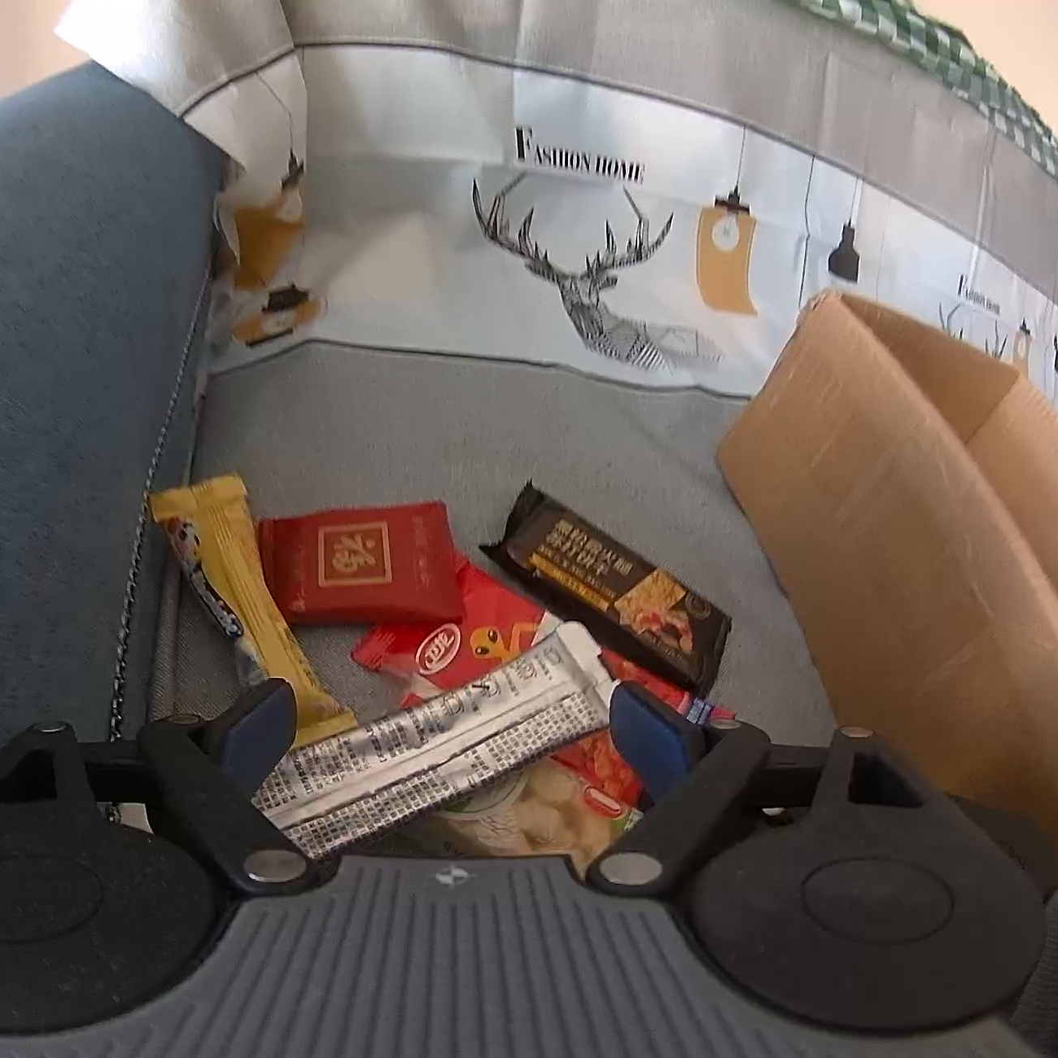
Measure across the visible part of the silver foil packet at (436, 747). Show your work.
Real size ~ 2.8 cm
Opposite edges: (418, 707), (459, 794)
Apparent size = sqrt((459 - 418)**2 + (794 - 707)**2) = 96 px
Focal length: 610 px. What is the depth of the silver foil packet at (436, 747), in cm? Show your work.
Distance from the camera = focal length * real size / apparent size = 610 * 2.8 / 96 = 17.8 cm
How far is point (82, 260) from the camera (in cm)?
15.0
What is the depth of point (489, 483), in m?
0.290
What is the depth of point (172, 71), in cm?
23.3
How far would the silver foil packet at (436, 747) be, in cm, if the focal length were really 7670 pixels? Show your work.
Distance from the camera = focal length * real size / apparent size = 7670 * 2.8 / 96 = 223.7 cm
